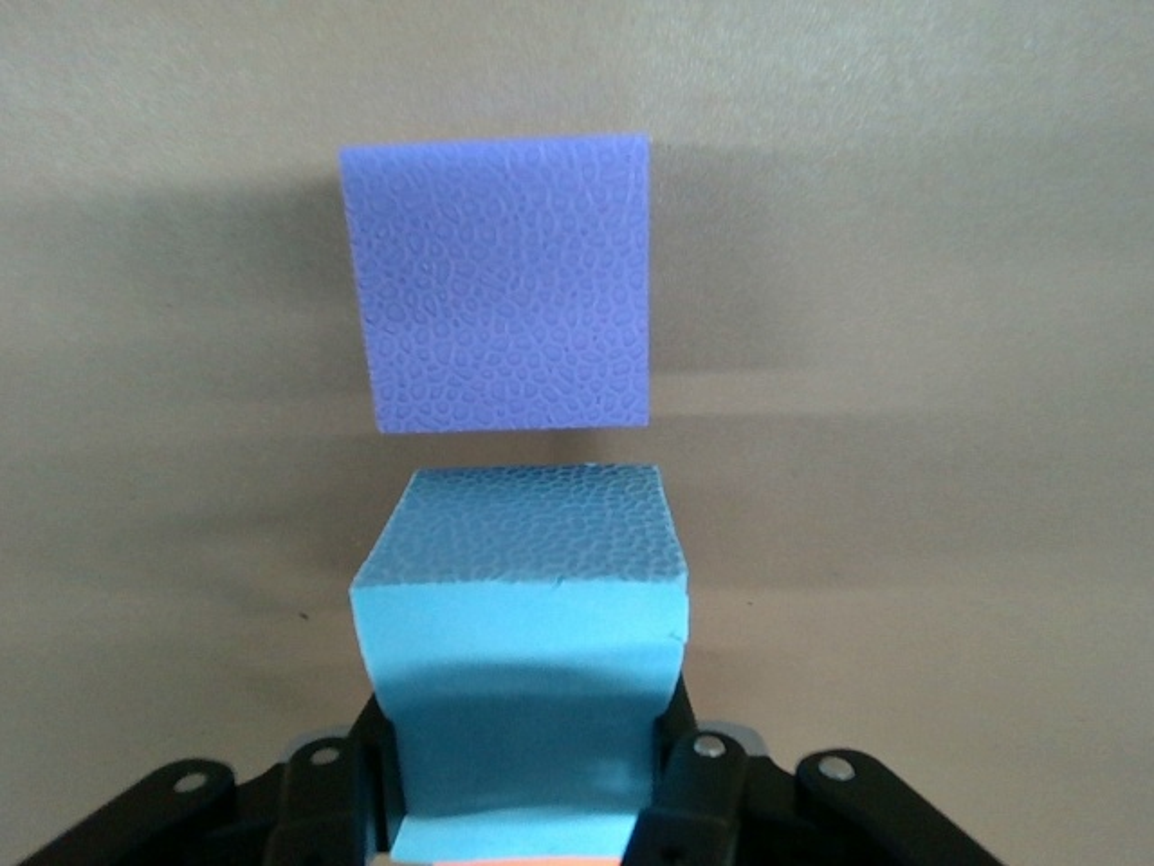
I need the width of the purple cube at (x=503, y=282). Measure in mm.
62 millimeters
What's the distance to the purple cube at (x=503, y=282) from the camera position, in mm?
147 millimeters
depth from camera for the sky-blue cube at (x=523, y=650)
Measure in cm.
12.8 centimeters
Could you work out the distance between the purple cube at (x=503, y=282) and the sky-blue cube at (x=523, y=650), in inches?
2.9 inches
